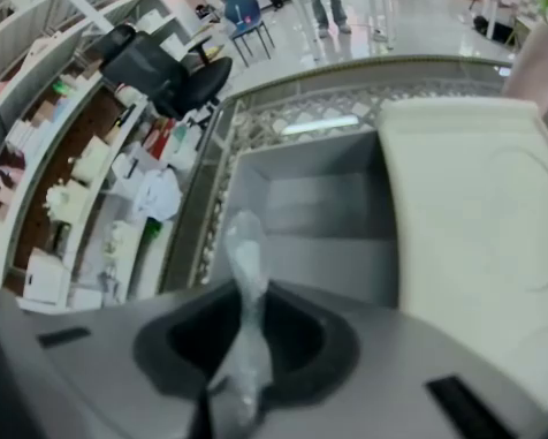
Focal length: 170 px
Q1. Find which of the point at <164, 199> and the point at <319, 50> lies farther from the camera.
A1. point at <319, 50>

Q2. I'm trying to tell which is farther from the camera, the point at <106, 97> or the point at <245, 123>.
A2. point at <106, 97>

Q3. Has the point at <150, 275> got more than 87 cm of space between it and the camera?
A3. Yes.

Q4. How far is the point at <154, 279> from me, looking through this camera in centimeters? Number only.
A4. 112.6

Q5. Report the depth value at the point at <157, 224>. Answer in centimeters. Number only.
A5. 123.0

